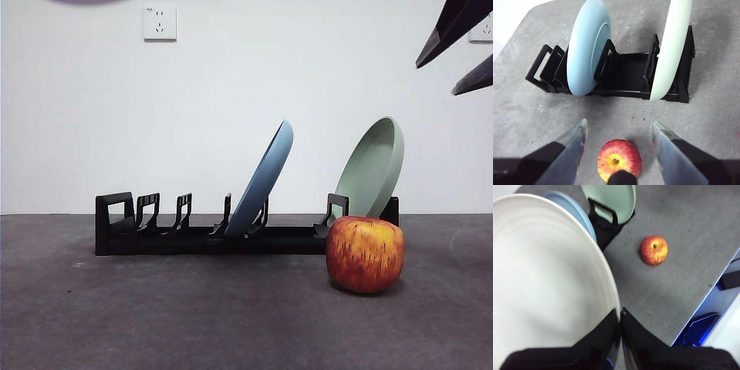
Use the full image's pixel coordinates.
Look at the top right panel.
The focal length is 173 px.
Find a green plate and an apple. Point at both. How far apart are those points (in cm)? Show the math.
Green plate: at (670, 50), depth ≈ 20.5 cm
Apple: at (619, 158), depth ≈ 27.3 cm
Gap across the image ≈ 16.4 cm
Depth gap = 27.3 − 20.5 = 6.8 cm
Distance = √(gap across the image² + depth gap²) = √(16.4² + 6.8²) = 17.8 cm
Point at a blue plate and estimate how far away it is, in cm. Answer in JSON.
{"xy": [588, 46], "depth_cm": 28.8}
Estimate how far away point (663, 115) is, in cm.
33.9
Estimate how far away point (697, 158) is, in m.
0.080
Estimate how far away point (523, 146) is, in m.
0.458
